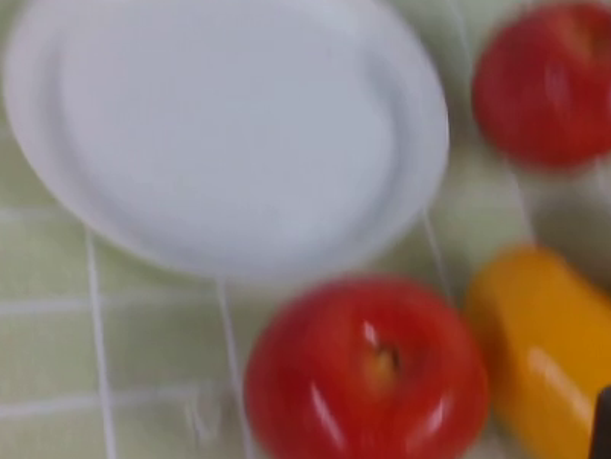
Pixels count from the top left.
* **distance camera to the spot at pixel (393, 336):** 28.7cm
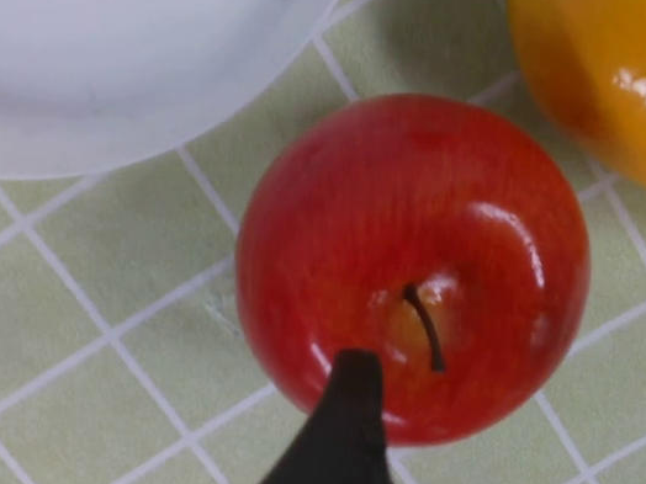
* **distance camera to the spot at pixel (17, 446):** 22.4cm
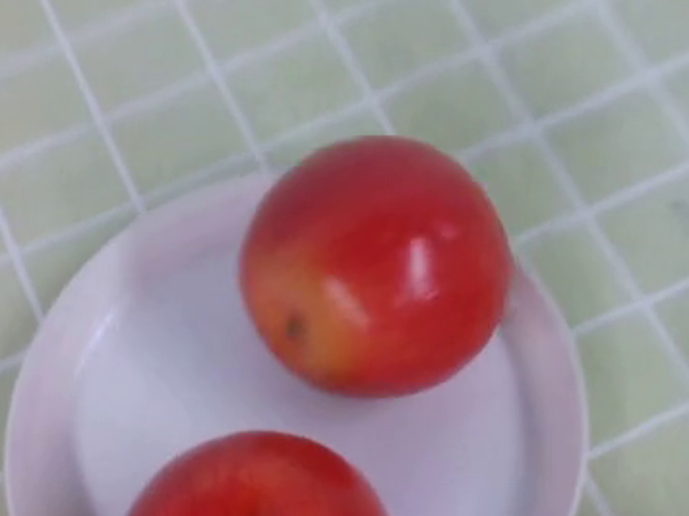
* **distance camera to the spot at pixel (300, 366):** 33.6cm
